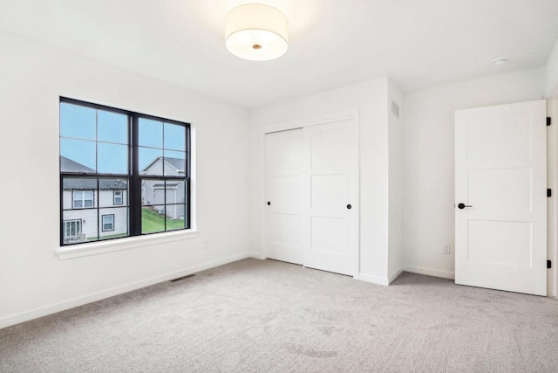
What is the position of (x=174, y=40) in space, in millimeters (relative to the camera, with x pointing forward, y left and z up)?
(2725, 986, 1378)

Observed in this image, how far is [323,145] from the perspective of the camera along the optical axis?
4.18 meters

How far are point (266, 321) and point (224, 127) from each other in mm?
3036

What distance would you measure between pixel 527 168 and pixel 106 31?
4556mm

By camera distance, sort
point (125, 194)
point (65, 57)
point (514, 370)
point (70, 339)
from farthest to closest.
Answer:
point (125, 194) > point (65, 57) > point (70, 339) > point (514, 370)

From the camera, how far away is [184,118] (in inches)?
158

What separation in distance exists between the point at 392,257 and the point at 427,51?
2446 millimetres

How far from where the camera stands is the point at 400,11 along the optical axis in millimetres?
2285

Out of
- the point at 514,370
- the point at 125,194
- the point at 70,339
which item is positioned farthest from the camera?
the point at 125,194

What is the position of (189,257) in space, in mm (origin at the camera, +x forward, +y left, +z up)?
(4090, 1270, -1003)

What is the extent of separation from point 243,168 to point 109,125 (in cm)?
216

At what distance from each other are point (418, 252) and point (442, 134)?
1.69 m

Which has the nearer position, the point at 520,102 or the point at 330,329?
the point at 330,329

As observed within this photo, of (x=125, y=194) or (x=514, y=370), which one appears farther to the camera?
(x=125, y=194)

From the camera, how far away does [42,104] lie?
277 cm

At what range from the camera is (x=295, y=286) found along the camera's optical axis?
3568 mm

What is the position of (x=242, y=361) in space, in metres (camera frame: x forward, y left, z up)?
(2.02, 0.25, -1.22)

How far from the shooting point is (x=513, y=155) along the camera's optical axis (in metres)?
3.32

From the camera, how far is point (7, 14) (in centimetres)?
230

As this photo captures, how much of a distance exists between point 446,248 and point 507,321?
1401mm

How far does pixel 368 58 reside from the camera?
3109mm

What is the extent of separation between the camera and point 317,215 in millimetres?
4266

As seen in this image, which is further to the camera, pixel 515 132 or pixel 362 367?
pixel 515 132
